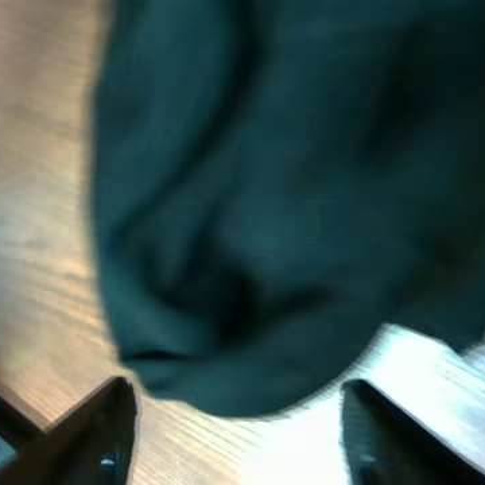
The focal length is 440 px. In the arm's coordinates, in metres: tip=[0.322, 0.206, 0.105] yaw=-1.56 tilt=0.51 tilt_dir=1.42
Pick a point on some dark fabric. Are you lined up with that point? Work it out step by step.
Dark fabric: at (336, 135)
Going straight down, the gripper lands at: (366, 243)
Offset right in the picture ≈ -0.009 m
Offset up in the picture ≈ 0.047 m
Picture right, in the arm's axes = (cos(yaw), sin(yaw)) = (cos(-1.56), sin(-1.56)) = (0.011, -1.000)
Picture up, in the arm's axes = (-sin(yaw), cos(yaw)) = (1.000, 0.011)
Move = offset right × picture right + offset up × picture up = -0.009 × (0.011, -1.000) + 0.047 × (1.000, 0.011) = (0.047, 0.010) m
Goal = tip + move = (0.322, 0.206) + (0.047, 0.010) = (0.369, 0.216) m
Distance to move = √(0.047² + 0.010²) = 0.048 m
Lined up (within 0.02 m)? 0.048 ≥ 0.02, so no
